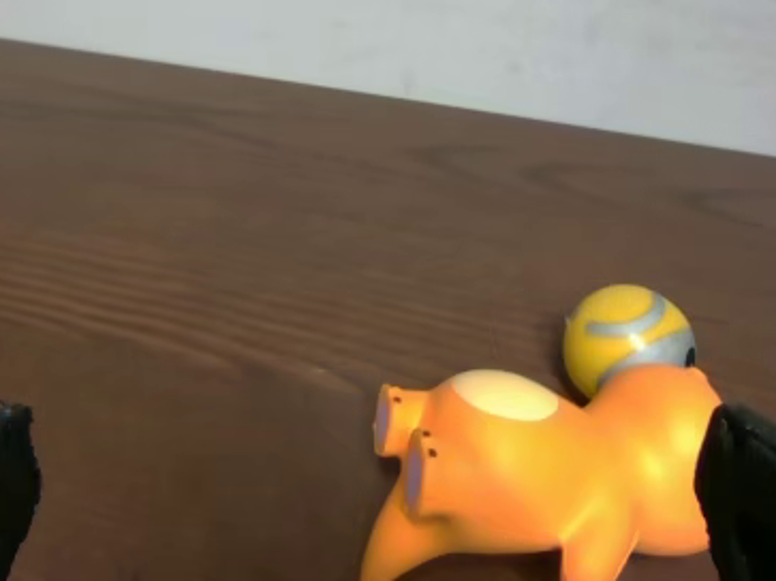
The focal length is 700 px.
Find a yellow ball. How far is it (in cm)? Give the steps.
Pixel: (631, 332)
Endpoints: (566, 352), (682, 315)
Apparent span = √((682 − 566)² + (352 − 315)²) = 122 px
Real span ≈ 5.3 cm
Distance from the camera = focal length × real span ÷ apparent span = 700 × 5.3 ÷ 122 = 30.4 cm
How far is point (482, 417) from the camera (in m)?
0.227
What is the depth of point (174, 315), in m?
0.358
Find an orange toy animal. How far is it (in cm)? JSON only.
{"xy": [535, 475], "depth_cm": 22.0}
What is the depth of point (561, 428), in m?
0.231
